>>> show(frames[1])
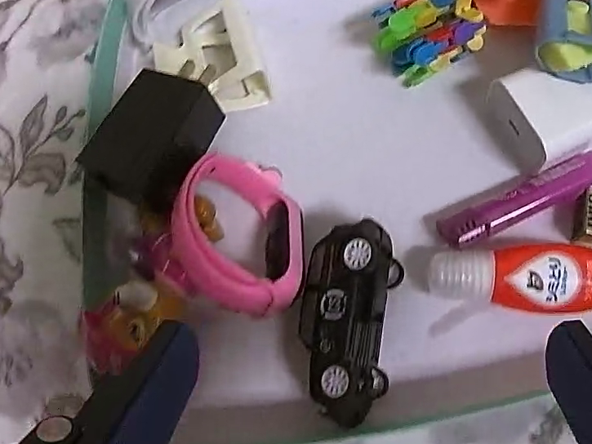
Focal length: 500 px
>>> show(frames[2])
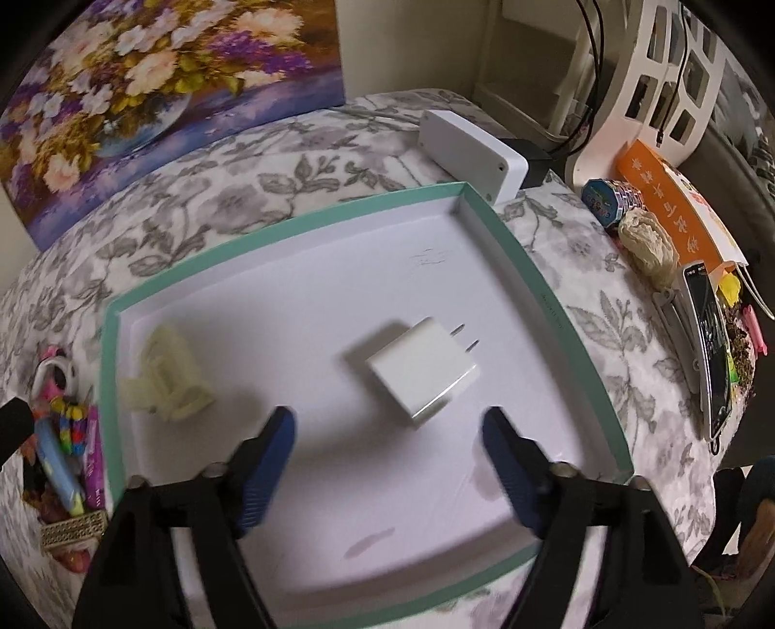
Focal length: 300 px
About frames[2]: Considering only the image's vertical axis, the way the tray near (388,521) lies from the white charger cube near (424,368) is down.
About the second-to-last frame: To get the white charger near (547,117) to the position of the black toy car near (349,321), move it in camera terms 7.9 centimetres to the left, 7.3 centimetres down and 2.9 centimetres back.
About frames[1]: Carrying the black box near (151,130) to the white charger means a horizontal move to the right in the frame.
